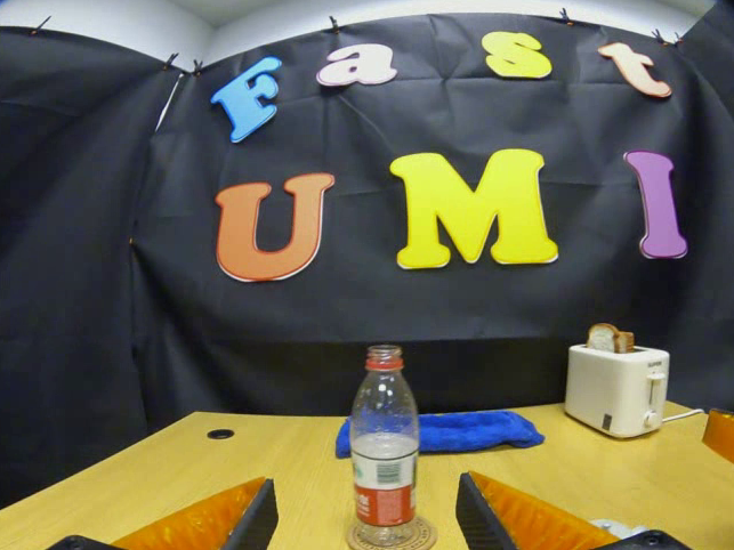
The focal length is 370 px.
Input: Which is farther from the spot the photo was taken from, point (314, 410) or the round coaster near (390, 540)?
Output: point (314, 410)
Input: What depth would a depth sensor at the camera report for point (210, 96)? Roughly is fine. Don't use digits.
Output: thirty-seven inches
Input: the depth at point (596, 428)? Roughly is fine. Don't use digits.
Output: nineteen inches
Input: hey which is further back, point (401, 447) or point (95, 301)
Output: point (95, 301)
